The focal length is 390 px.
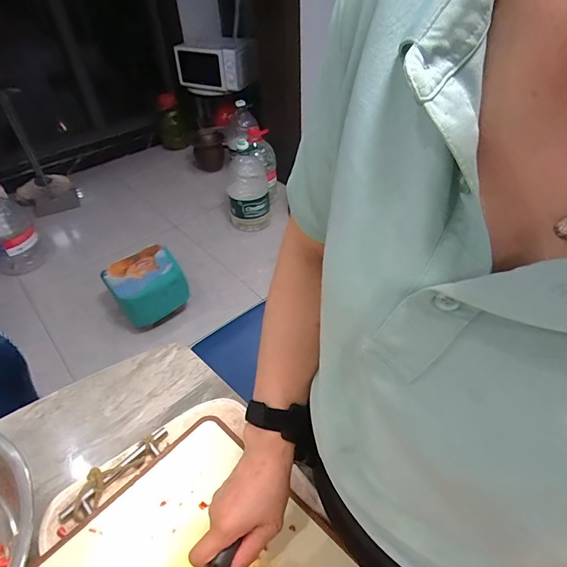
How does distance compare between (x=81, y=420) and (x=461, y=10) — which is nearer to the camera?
(x=461, y=10)

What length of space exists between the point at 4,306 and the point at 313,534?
5.113 feet

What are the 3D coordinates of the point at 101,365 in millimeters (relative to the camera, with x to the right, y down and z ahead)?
(-667, 302, 1444)

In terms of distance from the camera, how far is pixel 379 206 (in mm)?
209

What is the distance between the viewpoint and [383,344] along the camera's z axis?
0.204 metres

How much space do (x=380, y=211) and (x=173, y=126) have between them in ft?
8.032

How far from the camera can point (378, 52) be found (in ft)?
0.705

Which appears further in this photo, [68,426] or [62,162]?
[62,162]

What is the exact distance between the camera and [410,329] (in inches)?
7.65

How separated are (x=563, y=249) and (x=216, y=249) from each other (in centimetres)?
179.4

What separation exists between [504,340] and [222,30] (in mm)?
2509

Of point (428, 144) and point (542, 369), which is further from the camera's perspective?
point (428, 144)

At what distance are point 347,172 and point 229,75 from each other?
7.542ft

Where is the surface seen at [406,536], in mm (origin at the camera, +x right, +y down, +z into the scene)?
(87, 179, 278)

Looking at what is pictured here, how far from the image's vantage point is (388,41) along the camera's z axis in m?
0.212

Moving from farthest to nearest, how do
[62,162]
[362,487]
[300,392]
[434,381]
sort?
[62,162] > [300,392] > [362,487] > [434,381]

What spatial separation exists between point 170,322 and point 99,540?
1161mm

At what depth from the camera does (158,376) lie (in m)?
0.616

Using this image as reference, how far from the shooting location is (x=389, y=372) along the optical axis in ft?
0.677

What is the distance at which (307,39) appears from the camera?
1.770 metres

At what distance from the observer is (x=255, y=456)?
386 millimetres

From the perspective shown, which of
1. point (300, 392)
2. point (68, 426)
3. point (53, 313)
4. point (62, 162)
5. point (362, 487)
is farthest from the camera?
point (62, 162)

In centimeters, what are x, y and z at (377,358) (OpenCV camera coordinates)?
(5.0, 4.0, 20.9)
